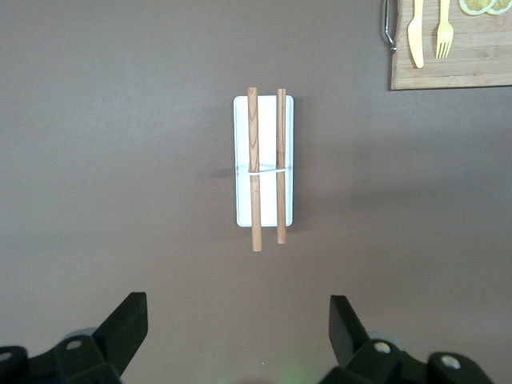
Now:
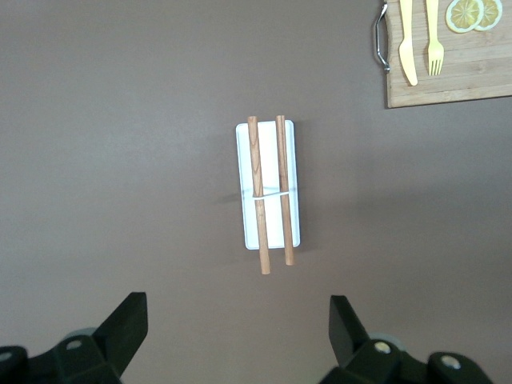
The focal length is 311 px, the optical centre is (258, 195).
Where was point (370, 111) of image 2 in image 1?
[372, 92]
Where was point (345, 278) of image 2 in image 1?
[334, 259]
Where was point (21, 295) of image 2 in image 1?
[2, 261]
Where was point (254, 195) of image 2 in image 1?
[250, 170]
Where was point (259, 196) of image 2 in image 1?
[255, 171]
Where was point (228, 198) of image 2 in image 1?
[221, 173]
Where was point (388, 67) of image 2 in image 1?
[395, 47]
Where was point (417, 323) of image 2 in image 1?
[401, 307]
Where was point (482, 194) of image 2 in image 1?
[476, 183]
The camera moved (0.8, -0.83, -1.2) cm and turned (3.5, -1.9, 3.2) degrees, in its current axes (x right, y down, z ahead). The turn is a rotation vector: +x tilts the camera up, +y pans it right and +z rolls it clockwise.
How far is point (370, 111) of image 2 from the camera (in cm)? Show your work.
Match in image 1: (372, 92)
Lens distortion: small
Without the rotation = (372, 92) rotated by (-3.5, 1.9, -3.2) degrees = (376, 105)
Disparity in x = 376 - 370 = 6 px, too small to triangulate
Depth by eye ≈ 56.6 cm
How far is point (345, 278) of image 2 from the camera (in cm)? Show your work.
Match in image 1: (334, 259)
Lens distortion: small
Without the rotation = (334, 259) rotated by (-3.5, 1.9, -3.2) degrees = (350, 275)
Disparity in x = 350 - 345 = 5 px, too small to triangulate
Depth by eye ≈ 61.5 cm
